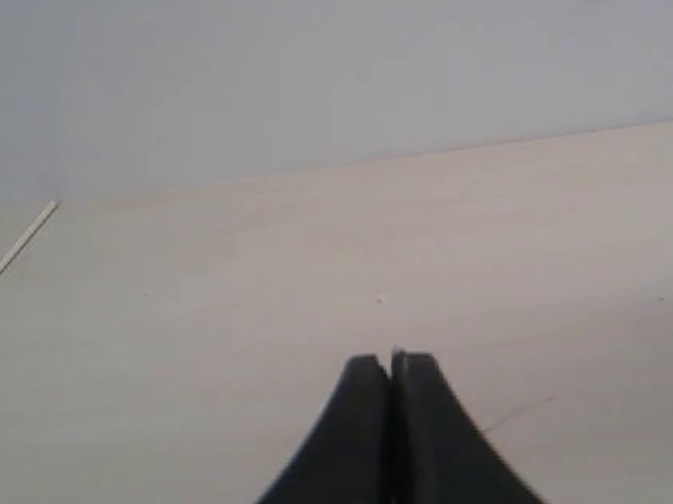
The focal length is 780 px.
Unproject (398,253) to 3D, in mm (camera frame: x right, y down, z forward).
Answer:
(45, 1, 566)

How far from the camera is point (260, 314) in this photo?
53.2cm

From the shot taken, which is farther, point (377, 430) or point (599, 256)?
point (599, 256)

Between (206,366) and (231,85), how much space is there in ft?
0.902

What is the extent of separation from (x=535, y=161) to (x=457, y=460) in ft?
1.960

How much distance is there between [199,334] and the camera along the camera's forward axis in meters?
0.525

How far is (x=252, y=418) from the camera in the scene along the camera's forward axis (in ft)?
1.455

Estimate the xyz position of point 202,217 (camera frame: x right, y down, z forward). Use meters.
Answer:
(-0.114, -0.030, 0.679)

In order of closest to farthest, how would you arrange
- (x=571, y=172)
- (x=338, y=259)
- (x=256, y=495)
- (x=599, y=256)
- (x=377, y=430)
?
(x=377, y=430), (x=256, y=495), (x=599, y=256), (x=338, y=259), (x=571, y=172)

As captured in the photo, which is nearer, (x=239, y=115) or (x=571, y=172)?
(x=571, y=172)

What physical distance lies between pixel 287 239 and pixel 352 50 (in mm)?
169

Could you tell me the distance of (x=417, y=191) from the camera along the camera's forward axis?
0.645m

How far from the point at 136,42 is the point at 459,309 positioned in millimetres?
355

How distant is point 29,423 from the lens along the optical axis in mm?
481

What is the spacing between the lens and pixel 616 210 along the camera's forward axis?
0.559 metres

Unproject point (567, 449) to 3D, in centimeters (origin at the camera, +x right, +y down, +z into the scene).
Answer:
(11.1, 9.5, 38.0)

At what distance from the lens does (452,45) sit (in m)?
0.639

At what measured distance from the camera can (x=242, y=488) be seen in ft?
1.316

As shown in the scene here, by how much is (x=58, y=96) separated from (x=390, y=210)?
303 millimetres

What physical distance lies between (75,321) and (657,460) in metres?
0.392

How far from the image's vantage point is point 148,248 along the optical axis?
64.4cm

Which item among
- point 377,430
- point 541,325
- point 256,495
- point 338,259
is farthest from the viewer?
point 338,259

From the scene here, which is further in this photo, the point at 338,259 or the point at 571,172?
the point at 571,172
